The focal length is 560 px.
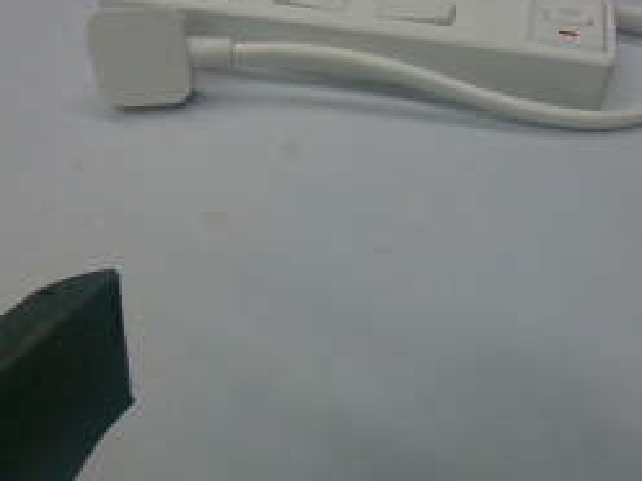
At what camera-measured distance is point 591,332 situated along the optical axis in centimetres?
16.2

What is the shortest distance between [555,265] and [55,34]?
244 millimetres

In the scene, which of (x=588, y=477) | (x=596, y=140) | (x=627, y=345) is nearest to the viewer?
(x=588, y=477)

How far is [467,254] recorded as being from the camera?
7.11 inches

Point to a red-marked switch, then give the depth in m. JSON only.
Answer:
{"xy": [563, 16], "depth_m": 0.215}

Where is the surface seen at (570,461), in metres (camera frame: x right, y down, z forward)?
(0.064, 0.057, 0.140)

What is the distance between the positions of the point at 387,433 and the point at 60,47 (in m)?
0.228

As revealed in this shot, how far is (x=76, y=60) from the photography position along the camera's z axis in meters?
0.257

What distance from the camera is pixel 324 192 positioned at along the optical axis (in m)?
0.200

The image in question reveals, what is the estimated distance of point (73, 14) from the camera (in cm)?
28.1

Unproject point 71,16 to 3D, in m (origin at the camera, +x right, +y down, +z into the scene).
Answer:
(-0.122, -0.109, 0.280)

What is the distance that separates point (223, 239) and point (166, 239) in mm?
19

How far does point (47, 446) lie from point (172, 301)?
0.341 ft

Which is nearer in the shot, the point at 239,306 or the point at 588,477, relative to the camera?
the point at 588,477

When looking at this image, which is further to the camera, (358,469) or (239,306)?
(239,306)

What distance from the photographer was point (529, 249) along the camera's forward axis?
0.594ft

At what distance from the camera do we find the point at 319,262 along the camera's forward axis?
0.181m

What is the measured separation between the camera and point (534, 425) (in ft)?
0.477
